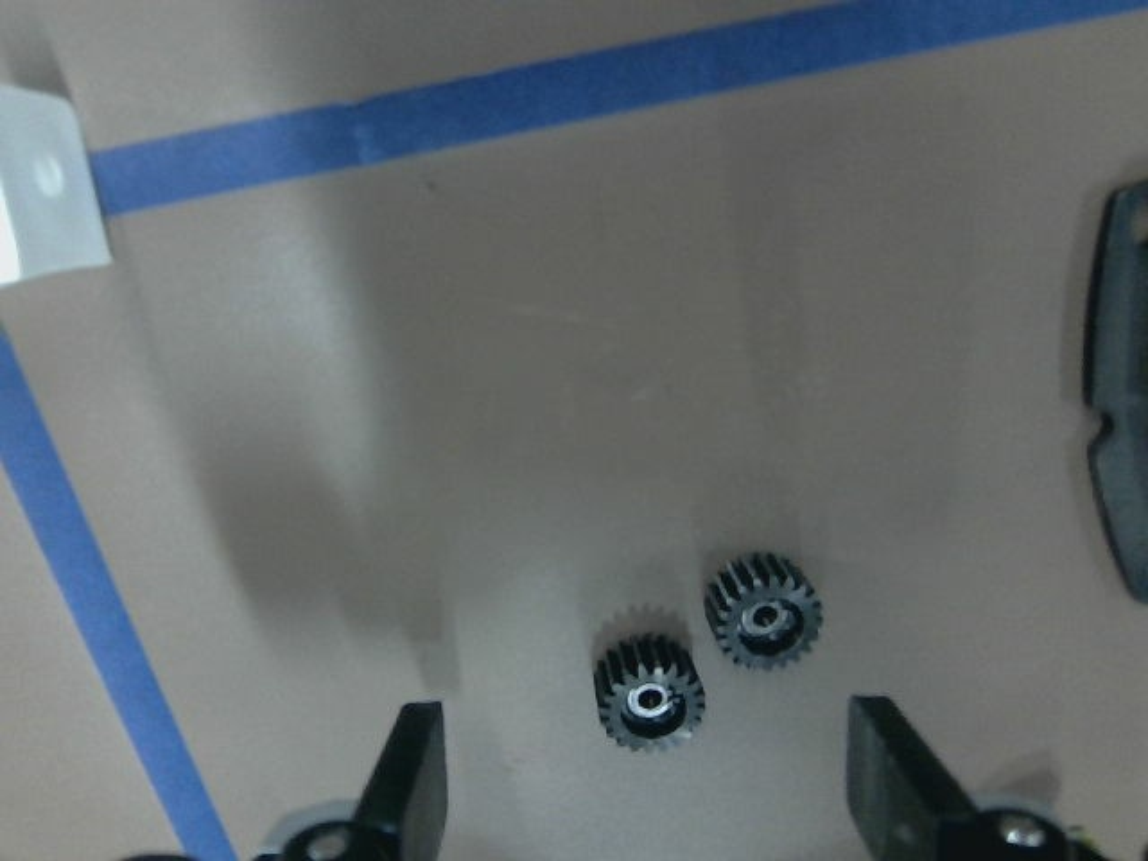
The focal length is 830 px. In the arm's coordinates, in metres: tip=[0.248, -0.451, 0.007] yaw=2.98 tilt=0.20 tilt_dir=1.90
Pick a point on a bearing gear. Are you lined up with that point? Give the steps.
Bearing gear: at (763, 608)
Going straight down, the gripper lands at: (635, 703)
Gap right in the image ≈ 0.026 m
Gap up in the image ≈ 0.018 m
Image right, in the arm's axes = (cos(yaw), sin(yaw)) = (cos(2.98), sin(2.98)) = (-0.987, 0.161)
Image up, in the arm's axes = (-sin(yaw), cos(yaw)) = (-0.161, -0.987)
Move = gap right × image right + gap up × image up = 0.026 × (-0.987, 0.161) + 0.018 × (-0.161, -0.987) = (-0.029, -0.014) m
Target = tip + move = (0.248, -0.451) + (-0.029, -0.014) = (0.219, -0.465) m
Distance to move = √((-0.029)² + (-0.014)²) = 0.032 m
Lined up (within 0.02 m)? 0.032 ≥ 0.02, so no
